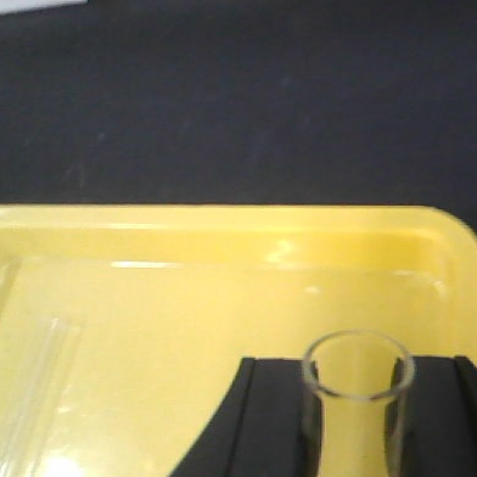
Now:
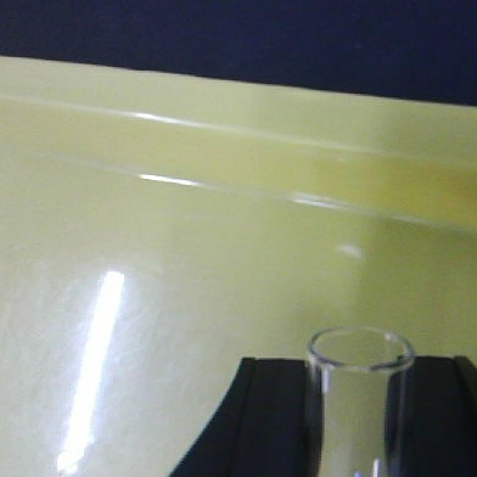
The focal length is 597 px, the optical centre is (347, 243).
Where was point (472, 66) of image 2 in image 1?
[368, 195]
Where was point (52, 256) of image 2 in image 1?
[136, 318]
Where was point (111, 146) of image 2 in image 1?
[178, 249]
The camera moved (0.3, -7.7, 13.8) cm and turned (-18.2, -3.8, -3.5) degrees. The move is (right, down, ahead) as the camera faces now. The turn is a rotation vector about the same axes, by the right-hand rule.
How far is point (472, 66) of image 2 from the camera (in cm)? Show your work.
In image 1: (368, 195)
Lens distortion: small
Corrected for the turn = (368, 195) rotated by (18.2, 3.8, 3.5) degrees = (421, -6)
Parallax in y = -6 - 66 = -72 px
Pixels from centre = -6 - 243 = -249 px
Depth = (focal length · move down - pixels from centre · move ahead) / parallax = (597 · (-7.7) - (-249) · 13.8) / (-72) = (-4596.9 - (-3436.2)) / (-72) = -1160.7 / (-72) = 16.1 cm
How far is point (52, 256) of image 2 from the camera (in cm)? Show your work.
In image 1: (136, 318)
Lens distortion: small
Corrected for the turn = (136, 318) rotated by (18.2, 3.8, 3.5) degrees = (179, 115)
Parallax in y = 115 - 256 = -141 px
Pixels from centre = 115 - 243 = -128 px
Depth = (focal length · move down - pixels from centre · move ahead) / parallax = (597 · (-7.7) - (-128) · 13.8) / (-141) = (-4596.9 - (-1766.4)) / (-141) = -2830.5 / (-141) = 20.1 cm
